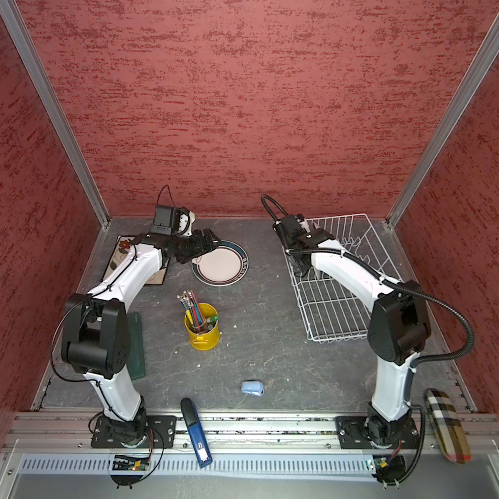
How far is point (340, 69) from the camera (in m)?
0.839
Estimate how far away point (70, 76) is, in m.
0.862
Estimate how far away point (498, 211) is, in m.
0.781
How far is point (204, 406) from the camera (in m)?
0.795
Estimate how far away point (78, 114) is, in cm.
94.7
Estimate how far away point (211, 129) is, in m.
0.966
